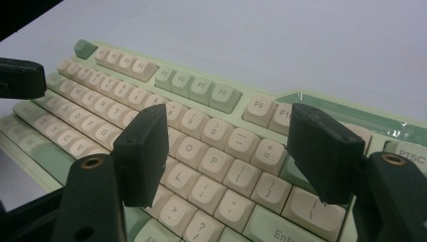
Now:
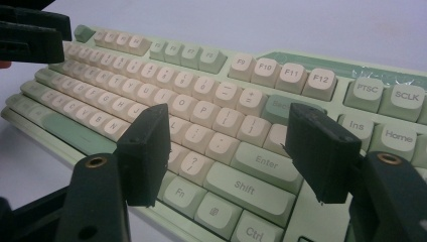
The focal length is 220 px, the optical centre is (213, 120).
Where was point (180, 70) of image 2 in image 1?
[189, 104]
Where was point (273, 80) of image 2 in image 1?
hidden
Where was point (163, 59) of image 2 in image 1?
[170, 90]
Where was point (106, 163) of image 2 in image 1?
on the gripper
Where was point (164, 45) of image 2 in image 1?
[171, 74]
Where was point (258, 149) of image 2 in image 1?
[277, 221]
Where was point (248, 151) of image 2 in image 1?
[265, 222]
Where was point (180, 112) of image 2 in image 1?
[187, 160]
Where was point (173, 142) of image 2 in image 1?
[178, 197]
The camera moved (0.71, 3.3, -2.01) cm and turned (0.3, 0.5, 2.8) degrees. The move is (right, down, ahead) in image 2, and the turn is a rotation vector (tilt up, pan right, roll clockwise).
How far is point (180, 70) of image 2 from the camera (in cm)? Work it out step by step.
In image 1: (189, 104)
Lens distortion: small
Without the rotation = (189, 104) rotated by (-0.3, -0.5, -2.8) degrees = (186, 106)
Disparity in y = 106 - 70 = 36 px
Pixels from centre = 106 - 120 = -14 px
Depth = (focal length × move down - pixels from centre × move ahead) / disparity = (220 × 3.3 - (-14) × (-2.01)) / 36 = (726 - 28.14) / 36 = 697.86 / 36 = 19.4 cm
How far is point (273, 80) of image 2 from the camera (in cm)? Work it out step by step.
In image 1: hidden, so can't triangulate
Depth ≈ 15.3 cm
